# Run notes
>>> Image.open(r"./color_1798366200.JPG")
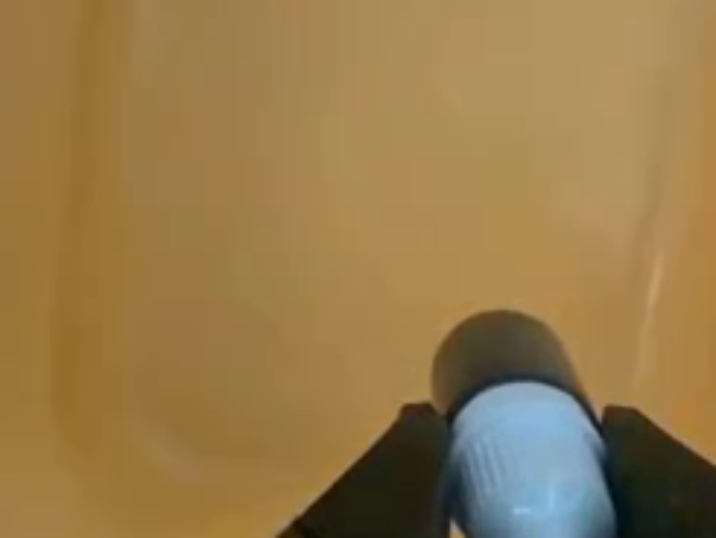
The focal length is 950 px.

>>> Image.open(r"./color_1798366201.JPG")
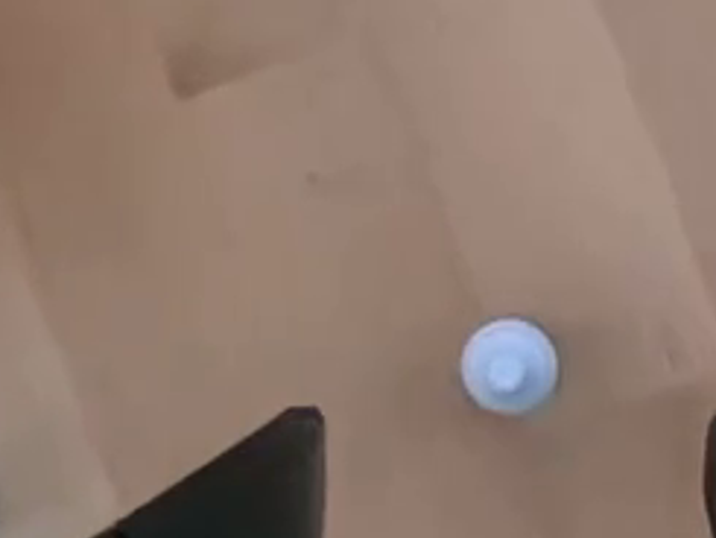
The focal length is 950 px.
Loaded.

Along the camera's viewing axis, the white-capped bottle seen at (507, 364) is 6.6 inches out.
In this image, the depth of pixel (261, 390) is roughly 8.4 inches.
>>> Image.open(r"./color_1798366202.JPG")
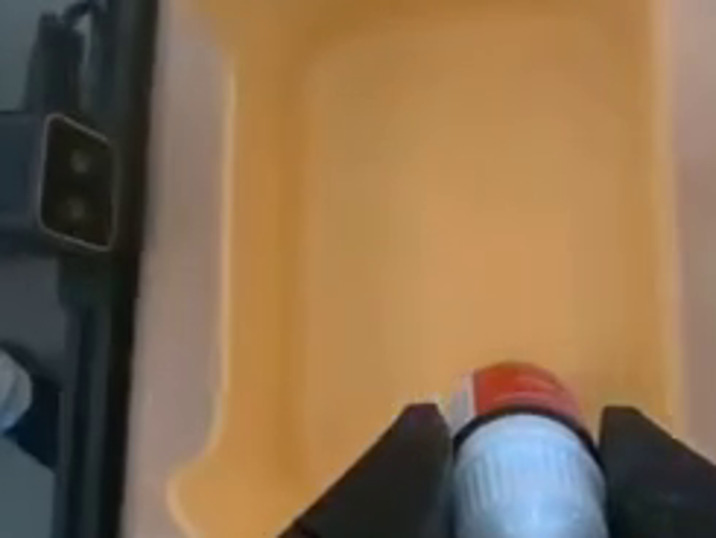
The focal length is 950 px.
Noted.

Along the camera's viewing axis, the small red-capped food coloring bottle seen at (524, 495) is 3.4 inches out.
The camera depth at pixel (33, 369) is 47.8 inches.
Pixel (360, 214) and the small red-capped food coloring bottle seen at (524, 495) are 10.3 inches apart.
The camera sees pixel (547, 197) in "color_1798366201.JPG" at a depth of 8.0 inches.
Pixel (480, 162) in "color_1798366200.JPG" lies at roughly 7.3 inches from the camera.
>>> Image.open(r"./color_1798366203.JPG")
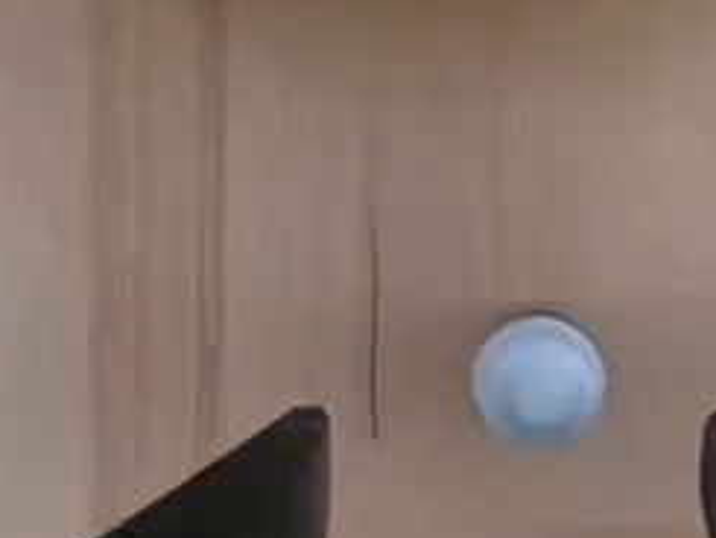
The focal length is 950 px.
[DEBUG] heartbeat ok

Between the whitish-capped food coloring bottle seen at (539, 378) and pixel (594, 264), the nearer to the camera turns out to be the whitish-capped food coloring bottle seen at (539, 378).
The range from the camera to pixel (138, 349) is 6.6 inches.
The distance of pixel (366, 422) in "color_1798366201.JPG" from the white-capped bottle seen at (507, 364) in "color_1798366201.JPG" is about 2.0 inches.
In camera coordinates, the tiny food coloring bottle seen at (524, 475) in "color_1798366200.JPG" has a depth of 3.5 inches.
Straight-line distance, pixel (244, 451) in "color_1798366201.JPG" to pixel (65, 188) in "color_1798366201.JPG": 5.9 inches.
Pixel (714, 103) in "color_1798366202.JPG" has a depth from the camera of 12.6 inches.
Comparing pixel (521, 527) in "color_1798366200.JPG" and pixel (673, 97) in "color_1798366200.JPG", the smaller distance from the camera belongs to pixel (521, 527) in "color_1798366200.JPG".
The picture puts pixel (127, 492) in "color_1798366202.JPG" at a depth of 14.0 inches.
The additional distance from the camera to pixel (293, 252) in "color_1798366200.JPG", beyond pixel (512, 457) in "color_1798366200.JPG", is 4.0 inches.
